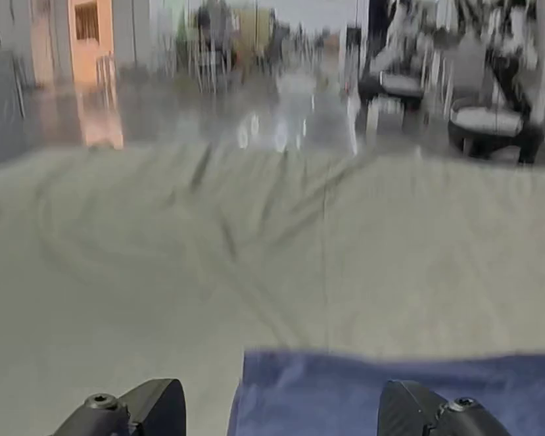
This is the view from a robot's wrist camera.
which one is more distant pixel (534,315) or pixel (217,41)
Pixel (217,41) sits farther back.
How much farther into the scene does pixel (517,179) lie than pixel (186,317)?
Pixel (517,179) sits 40.0 cm further back.
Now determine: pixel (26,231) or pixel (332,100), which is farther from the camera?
Pixel (332,100) is the more distant one.
